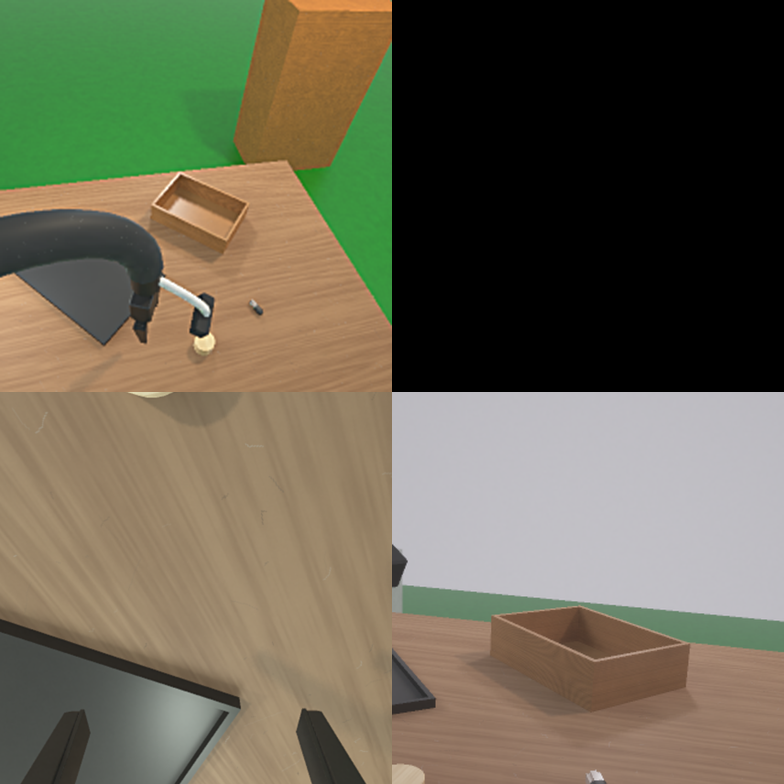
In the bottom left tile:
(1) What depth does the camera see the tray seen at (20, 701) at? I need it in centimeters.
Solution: 21.7 centimeters
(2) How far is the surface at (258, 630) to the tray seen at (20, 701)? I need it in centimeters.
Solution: 16.5 centimeters
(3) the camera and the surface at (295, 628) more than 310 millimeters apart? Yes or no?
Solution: No
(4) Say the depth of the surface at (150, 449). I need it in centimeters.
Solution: 14.6 centimeters
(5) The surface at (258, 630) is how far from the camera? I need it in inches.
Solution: 7.5 inches
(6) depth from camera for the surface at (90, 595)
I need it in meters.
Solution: 0.182 meters
